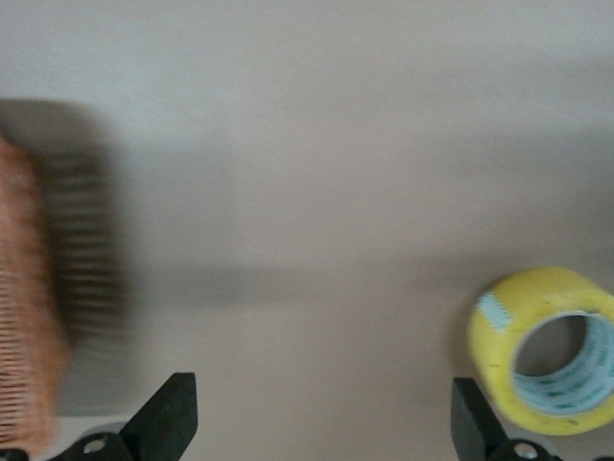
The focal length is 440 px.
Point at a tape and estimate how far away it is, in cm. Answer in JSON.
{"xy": [574, 399], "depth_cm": 31.5}
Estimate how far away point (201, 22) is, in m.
0.285
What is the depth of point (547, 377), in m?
0.343
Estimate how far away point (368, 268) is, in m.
0.326
